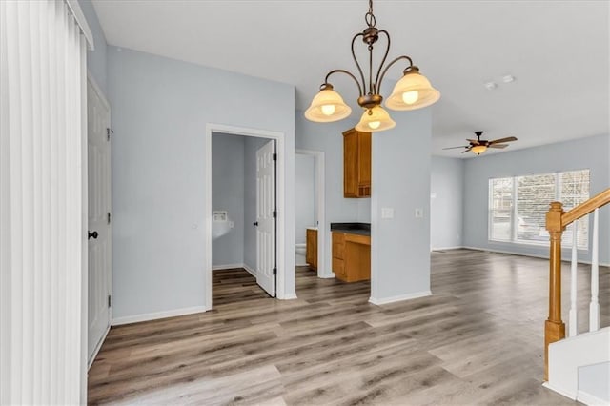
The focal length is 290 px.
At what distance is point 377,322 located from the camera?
9.67 feet

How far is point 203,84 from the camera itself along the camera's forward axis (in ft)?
10.7

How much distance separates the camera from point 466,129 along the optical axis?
5738mm

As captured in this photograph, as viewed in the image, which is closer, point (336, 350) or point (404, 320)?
point (336, 350)

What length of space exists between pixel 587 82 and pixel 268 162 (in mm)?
4190

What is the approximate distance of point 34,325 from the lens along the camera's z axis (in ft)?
3.86

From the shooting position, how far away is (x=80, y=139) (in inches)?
65.4

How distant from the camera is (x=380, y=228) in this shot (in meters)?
3.57

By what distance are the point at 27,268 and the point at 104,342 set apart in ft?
5.79

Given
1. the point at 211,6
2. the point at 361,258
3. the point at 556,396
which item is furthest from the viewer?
the point at 361,258

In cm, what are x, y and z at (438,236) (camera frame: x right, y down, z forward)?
(393, 99, 838)

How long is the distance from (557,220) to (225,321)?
297 centimetres

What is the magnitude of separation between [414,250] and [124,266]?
339 centimetres

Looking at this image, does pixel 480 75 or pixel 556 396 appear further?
pixel 480 75

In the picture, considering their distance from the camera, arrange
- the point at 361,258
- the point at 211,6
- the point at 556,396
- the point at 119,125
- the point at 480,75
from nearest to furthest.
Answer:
the point at 556,396, the point at 211,6, the point at 119,125, the point at 480,75, the point at 361,258

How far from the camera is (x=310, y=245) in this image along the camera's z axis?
5.53m

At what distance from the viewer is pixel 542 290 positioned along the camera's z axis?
4.12m

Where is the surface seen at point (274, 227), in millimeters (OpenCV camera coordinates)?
(-403, 316, 3711)

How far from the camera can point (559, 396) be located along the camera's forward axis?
1.80m

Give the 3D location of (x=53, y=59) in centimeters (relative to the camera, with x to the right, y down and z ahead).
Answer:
(-119, -68, 136)

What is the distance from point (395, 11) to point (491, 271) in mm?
5083

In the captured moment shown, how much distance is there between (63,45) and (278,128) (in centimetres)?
237

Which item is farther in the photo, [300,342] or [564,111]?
[564,111]
